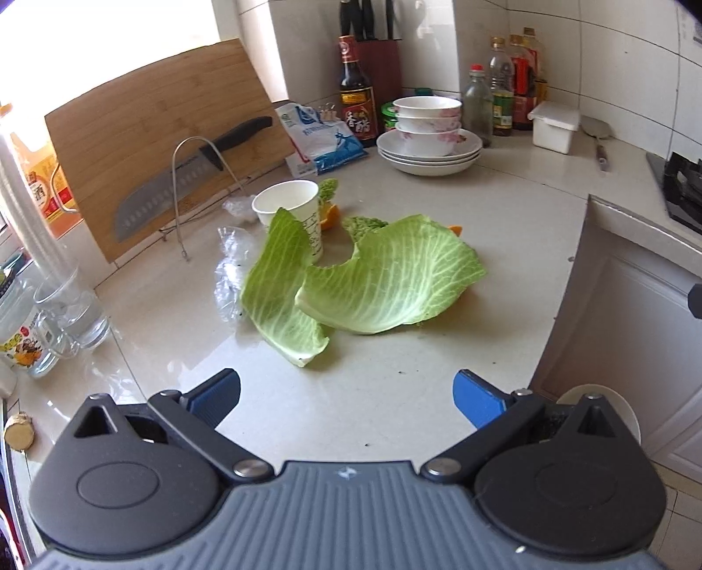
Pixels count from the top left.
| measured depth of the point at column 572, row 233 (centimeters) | 35.0 |
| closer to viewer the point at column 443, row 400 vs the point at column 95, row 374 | point at column 443, row 400 |
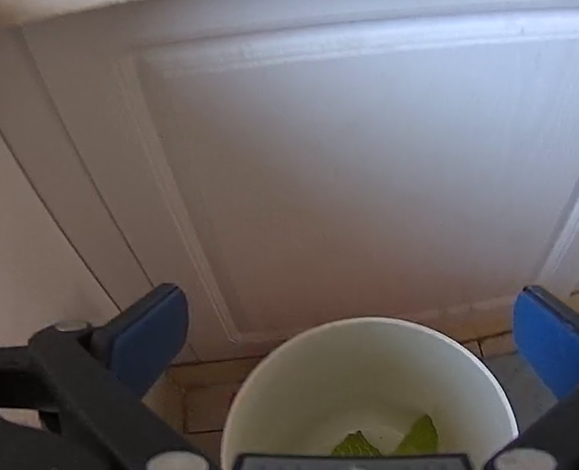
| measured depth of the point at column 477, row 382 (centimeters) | 48.5 |
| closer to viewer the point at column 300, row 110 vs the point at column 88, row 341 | point at column 88, row 341 |
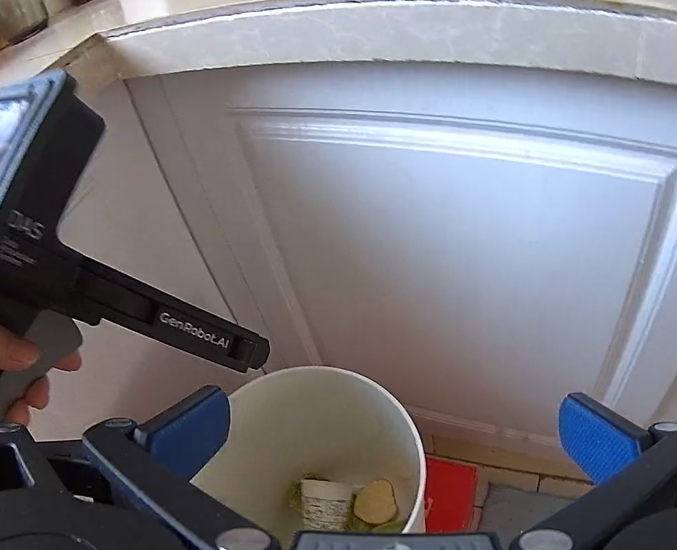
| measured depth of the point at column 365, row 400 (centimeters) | 52.8 |
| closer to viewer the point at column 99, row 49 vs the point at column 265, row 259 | point at column 99, row 49 |
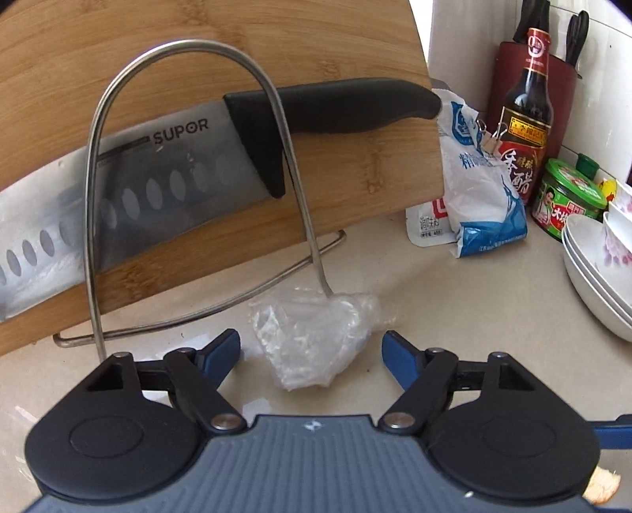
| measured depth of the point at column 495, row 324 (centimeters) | 17.7 |
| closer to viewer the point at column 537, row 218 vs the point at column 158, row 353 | point at column 158, row 353 |
